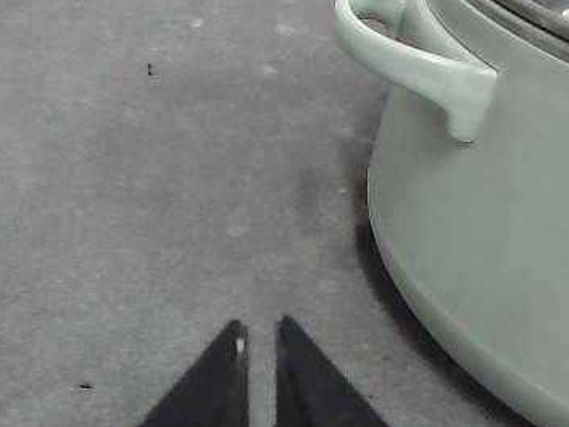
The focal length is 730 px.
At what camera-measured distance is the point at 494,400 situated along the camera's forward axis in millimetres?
275

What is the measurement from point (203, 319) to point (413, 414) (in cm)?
8.6

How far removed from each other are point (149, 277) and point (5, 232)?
2.69 inches

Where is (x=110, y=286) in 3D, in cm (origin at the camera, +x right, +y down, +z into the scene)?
(-7.1, 2.9, 30.0)

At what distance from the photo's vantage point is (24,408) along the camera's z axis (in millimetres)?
249

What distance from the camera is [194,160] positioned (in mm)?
382

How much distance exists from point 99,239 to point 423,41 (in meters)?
0.166

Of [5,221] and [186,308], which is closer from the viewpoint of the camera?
[186,308]

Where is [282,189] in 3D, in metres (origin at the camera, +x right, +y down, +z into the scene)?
(-0.001, -0.012, 0.371)

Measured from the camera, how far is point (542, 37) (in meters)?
0.201

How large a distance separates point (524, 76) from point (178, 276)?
0.166 metres

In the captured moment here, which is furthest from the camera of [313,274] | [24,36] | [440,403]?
[24,36]

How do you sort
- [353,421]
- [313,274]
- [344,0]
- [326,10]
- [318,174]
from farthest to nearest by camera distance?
[326,10] > [318,174] > [313,274] > [344,0] > [353,421]

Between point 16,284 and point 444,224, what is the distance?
169 millimetres

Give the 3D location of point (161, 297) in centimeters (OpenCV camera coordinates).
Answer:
(-5.0, 3.4, 29.8)

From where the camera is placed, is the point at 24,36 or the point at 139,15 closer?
the point at 24,36

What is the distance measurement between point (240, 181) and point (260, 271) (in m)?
0.070

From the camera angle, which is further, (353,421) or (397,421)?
(397,421)

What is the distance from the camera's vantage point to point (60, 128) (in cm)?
39.2

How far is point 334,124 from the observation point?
1.415ft

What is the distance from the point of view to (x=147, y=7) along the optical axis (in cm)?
54.5

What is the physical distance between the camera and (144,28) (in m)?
0.512

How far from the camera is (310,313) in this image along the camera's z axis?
11.86 inches
